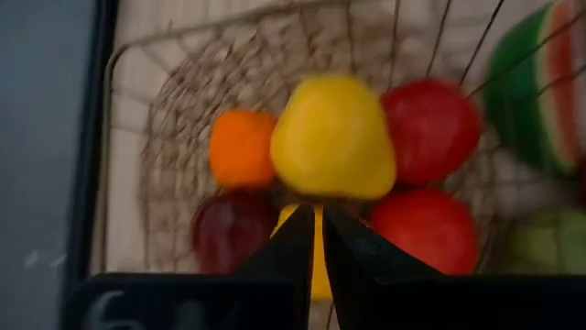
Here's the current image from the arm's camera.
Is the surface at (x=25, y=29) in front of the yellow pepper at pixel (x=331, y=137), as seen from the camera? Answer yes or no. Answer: no
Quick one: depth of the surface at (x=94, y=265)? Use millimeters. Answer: 344 millimeters
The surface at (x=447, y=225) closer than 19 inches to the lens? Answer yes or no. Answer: yes
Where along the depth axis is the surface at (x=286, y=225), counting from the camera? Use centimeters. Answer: 8.5 centimeters
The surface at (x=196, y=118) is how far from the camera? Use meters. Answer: 0.334 meters
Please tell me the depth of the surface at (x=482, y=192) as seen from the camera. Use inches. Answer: 10.1 inches
